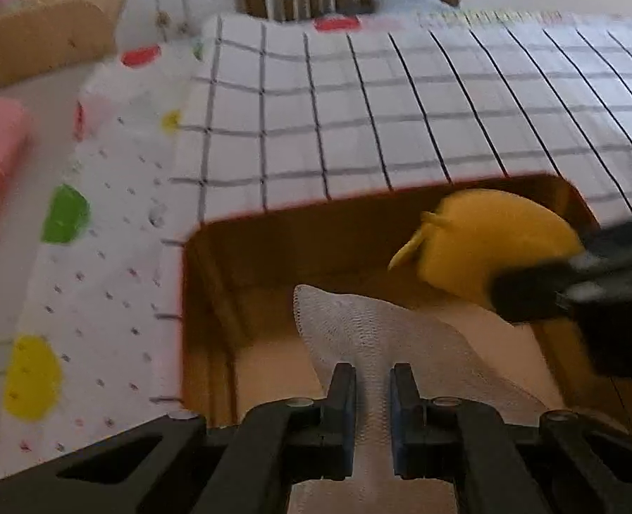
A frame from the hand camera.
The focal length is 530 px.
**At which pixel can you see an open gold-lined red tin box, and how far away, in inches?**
column 208, row 275, 9 in

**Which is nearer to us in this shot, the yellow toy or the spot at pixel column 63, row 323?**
The yellow toy.

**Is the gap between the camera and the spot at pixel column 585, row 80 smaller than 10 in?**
No.

